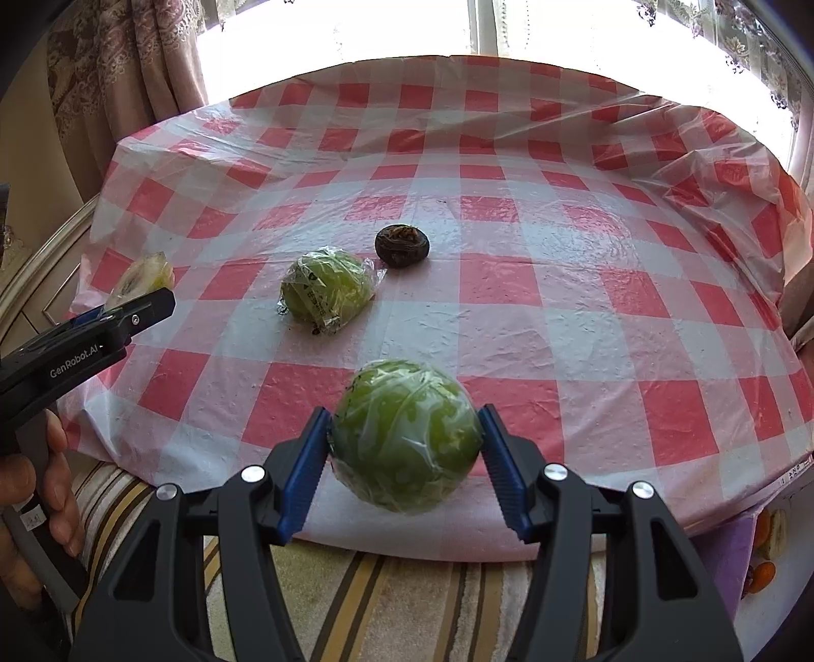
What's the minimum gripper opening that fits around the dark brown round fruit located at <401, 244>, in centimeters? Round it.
Something like 4 centimeters.

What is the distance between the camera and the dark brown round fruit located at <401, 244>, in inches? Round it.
The camera is 9 inches from the dark brown round fruit located at <401, 244>.

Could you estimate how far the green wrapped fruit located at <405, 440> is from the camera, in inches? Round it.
The green wrapped fruit located at <405, 440> sits about 4 inches away.

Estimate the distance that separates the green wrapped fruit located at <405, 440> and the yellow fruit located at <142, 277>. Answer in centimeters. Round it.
Close to 19 centimeters.

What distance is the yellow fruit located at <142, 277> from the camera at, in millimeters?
Its depth is about 146 millimeters.

